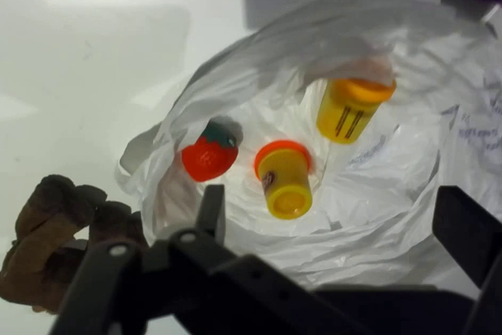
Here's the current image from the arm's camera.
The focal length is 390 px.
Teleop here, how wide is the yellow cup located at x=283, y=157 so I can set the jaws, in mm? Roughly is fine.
40 mm
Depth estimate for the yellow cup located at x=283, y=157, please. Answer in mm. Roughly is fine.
339 mm
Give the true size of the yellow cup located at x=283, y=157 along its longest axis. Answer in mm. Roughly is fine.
69 mm
